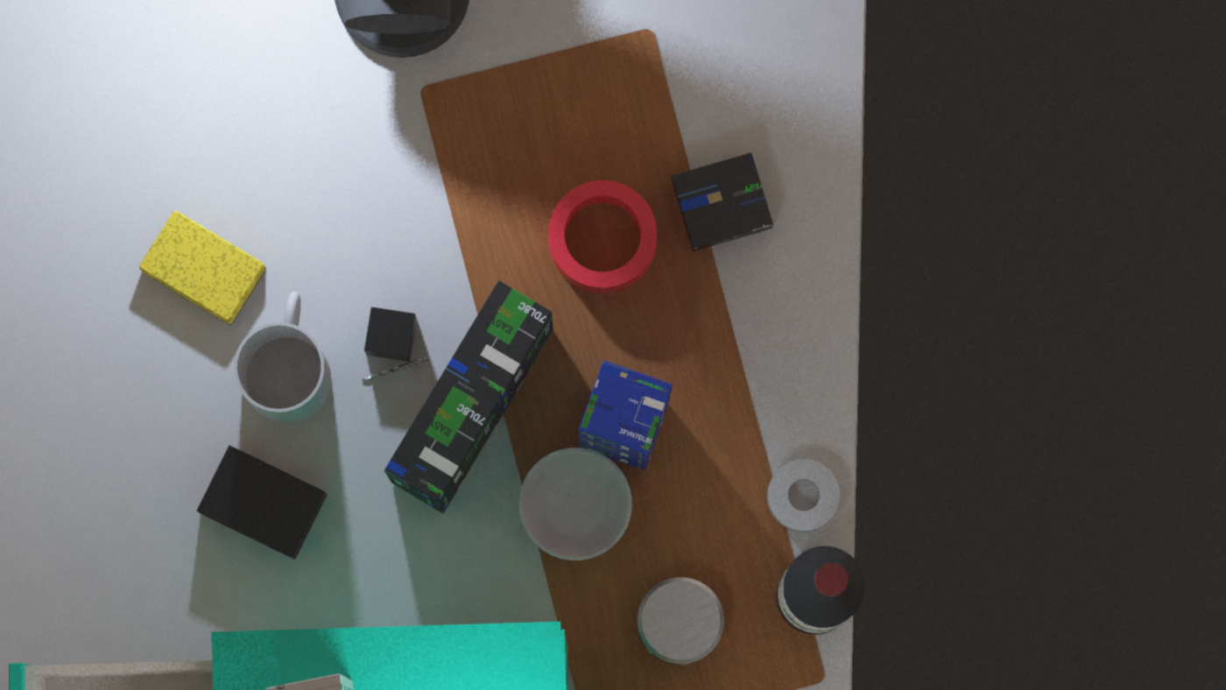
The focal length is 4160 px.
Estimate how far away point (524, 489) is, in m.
4.076
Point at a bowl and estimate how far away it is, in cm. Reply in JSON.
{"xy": [575, 503], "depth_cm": 411.1}
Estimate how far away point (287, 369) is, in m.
4.126
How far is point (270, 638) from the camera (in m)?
3.716
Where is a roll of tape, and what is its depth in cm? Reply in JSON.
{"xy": [618, 199], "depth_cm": 410.1}
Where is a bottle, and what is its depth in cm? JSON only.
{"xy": [820, 590], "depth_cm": 380.6}
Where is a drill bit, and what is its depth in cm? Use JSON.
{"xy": [398, 368], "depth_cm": 412.7}
